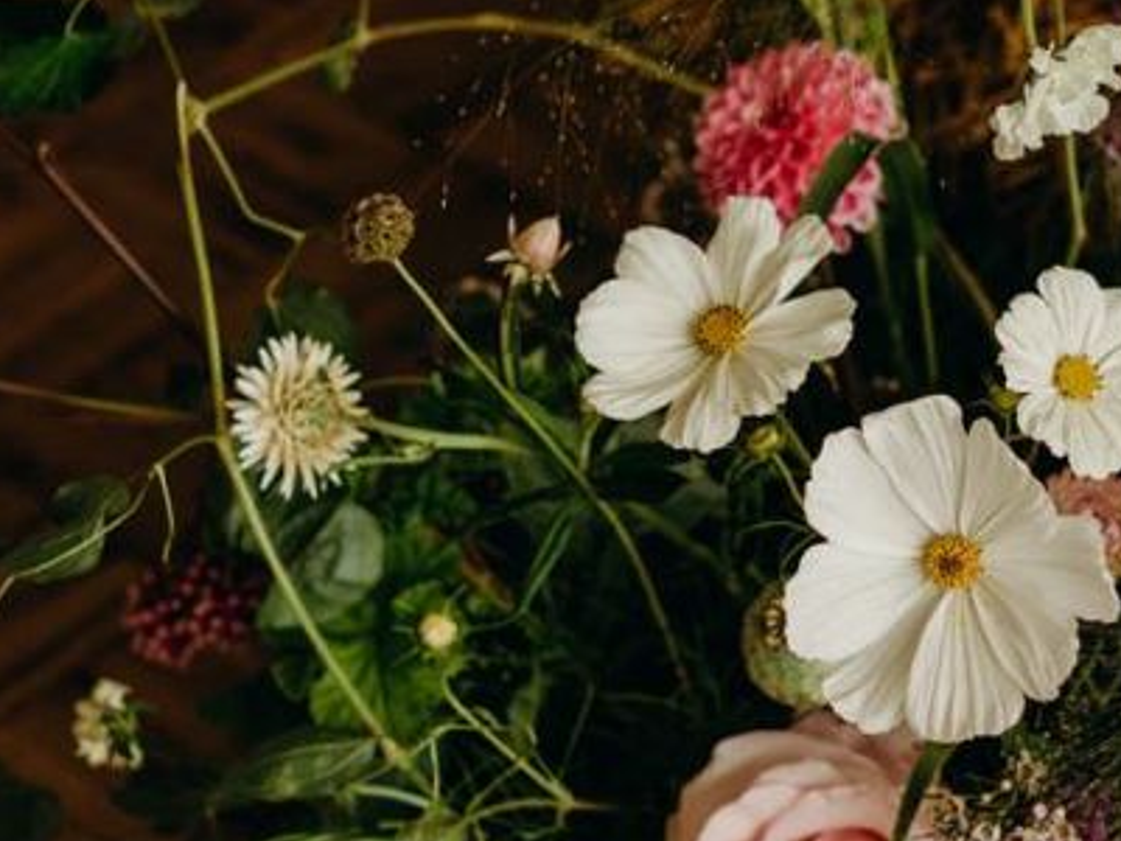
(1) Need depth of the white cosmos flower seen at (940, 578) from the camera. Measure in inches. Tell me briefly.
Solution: Roughly 32.1 inches from the viewpoint.
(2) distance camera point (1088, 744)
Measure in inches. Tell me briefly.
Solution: Roughly 35.8 inches from the viewpoint.
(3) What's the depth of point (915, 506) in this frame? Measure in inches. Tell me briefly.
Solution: 32.2 inches from the camera.
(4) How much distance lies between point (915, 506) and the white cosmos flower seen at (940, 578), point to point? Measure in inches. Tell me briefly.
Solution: 0.6 inches
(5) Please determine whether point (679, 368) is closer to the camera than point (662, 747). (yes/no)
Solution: yes
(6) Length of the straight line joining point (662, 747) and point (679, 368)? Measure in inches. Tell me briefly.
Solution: approx 6.7 inches
